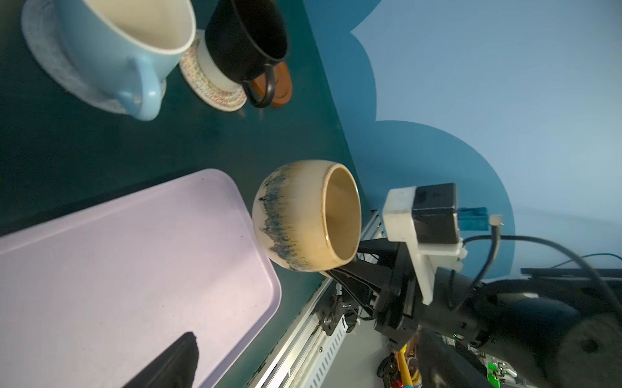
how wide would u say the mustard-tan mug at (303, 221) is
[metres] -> 0.12
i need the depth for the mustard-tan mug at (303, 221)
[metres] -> 0.17
